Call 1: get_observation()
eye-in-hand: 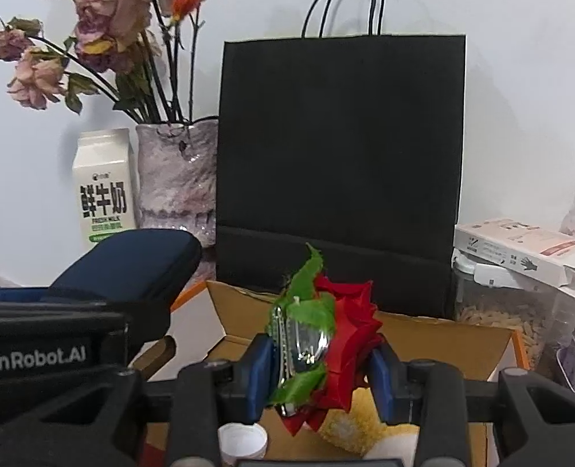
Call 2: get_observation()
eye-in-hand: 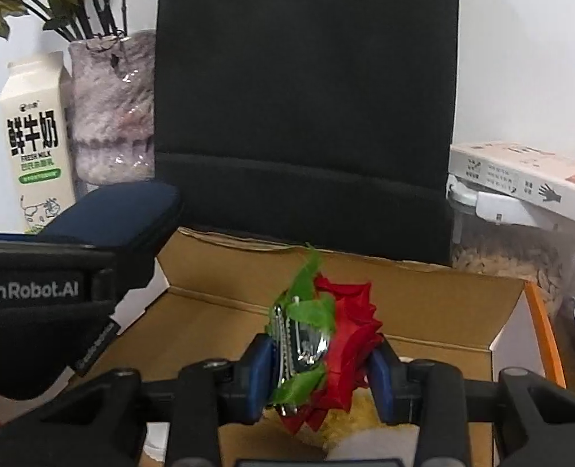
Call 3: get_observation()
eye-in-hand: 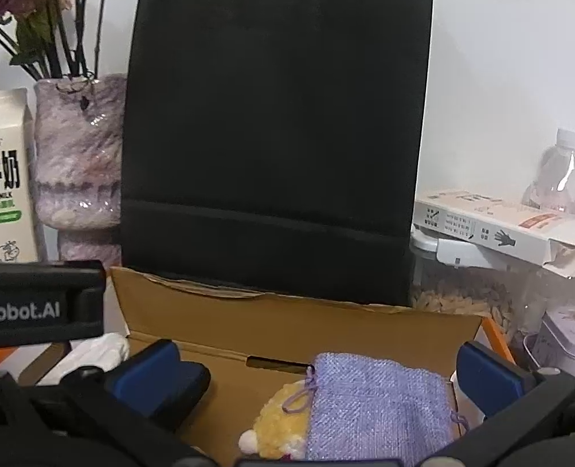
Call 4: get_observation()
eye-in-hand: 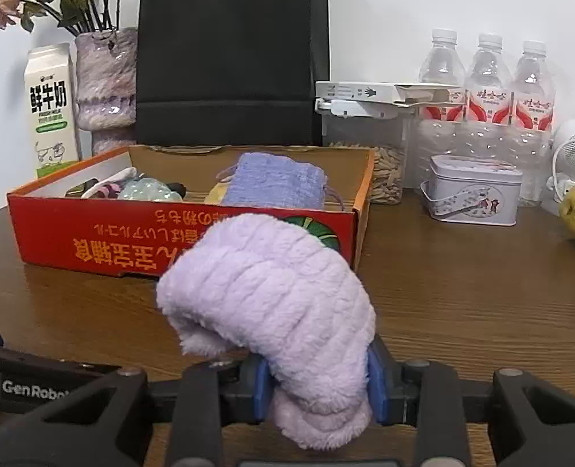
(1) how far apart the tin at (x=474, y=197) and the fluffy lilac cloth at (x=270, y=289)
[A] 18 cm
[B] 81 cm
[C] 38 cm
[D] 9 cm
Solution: C
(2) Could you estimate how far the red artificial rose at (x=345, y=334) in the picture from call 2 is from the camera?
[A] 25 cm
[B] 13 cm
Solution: B
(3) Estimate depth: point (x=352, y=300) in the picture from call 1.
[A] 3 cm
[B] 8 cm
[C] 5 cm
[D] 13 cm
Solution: D
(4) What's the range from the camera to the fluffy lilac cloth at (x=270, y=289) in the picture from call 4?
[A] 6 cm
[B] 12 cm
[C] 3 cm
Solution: B
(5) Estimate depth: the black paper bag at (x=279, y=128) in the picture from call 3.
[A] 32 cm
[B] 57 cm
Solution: A
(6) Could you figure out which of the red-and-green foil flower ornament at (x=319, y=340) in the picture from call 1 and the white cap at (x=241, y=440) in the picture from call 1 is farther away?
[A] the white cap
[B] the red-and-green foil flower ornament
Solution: A
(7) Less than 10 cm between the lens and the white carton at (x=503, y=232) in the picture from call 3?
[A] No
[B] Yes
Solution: A
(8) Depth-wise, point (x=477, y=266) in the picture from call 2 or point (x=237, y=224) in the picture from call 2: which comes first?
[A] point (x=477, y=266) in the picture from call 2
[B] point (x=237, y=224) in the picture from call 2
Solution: A
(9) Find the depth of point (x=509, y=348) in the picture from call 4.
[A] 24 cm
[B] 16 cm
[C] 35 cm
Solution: A
